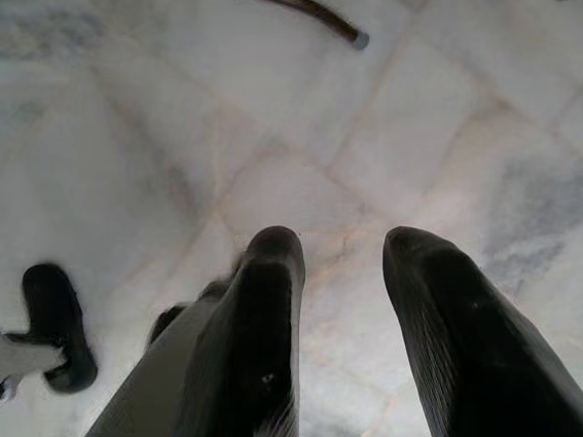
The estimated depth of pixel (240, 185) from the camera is 0.649m.
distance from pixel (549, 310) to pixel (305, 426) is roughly 0.421m
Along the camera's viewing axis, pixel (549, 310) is 0.640m out.
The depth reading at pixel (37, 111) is 0.654m.
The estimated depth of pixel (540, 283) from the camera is 0.642m.
